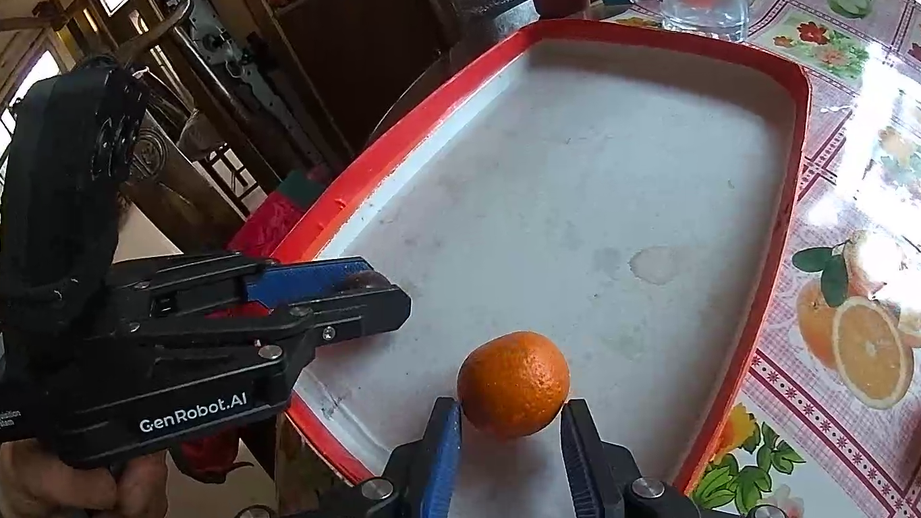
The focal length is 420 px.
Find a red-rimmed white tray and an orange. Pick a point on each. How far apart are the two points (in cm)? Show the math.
Red-rimmed white tray: pixel (595, 190), depth ≈ 19.5 cm
Orange: pixel (516, 379), depth ≈ 11.3 cm
Gap across the image ≈ 8.6 cm
Depth gap = 19.5 − 11.3 = 8.2 cm
Straight-line distance = √(gap across the image² + depth gap²) = √(8.6² + 8.2²) = 11.9 cm
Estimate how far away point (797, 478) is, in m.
0.106
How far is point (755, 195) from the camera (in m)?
0.169
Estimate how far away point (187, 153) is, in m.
1.316
